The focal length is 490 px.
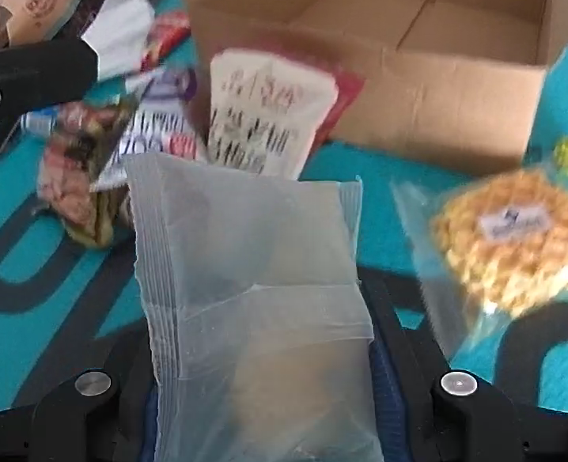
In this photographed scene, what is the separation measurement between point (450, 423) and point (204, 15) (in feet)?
0.948

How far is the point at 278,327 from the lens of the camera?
100 millimetres

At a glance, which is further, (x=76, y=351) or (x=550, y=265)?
(x=76, y=351)

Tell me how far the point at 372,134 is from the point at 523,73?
10.8cm

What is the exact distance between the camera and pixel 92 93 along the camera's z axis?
0.397m

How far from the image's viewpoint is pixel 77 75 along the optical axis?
12.4 cm

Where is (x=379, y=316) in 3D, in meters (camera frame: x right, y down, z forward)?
(0.020, 0.018, 0.101)

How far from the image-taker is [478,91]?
0.239 metres

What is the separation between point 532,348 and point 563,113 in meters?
0.200

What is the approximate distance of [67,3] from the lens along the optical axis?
0.113 metres

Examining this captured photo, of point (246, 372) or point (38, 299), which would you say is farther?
point (38, 299)

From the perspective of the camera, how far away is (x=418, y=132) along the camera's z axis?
0.928 feet

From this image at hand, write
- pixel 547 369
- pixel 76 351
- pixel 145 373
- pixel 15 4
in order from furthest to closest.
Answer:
pixel 76 351 > pixel 547 369 > pixel 15 4 > pixel 145 373

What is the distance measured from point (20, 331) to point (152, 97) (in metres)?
0.155

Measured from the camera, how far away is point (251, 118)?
0.250 meters

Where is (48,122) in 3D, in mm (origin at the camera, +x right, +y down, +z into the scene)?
(-181, -79, 337)

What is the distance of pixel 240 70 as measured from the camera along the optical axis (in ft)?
0.815
